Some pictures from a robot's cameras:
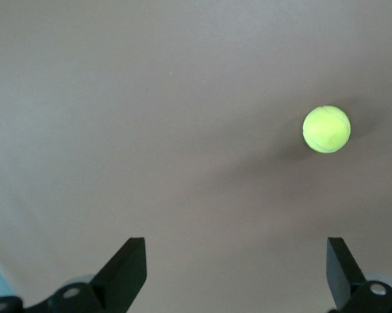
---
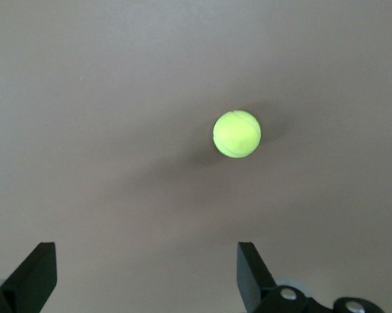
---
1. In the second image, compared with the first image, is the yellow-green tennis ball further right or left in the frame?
left
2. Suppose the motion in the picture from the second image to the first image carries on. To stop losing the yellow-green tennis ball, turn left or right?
right
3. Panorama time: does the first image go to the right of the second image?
no
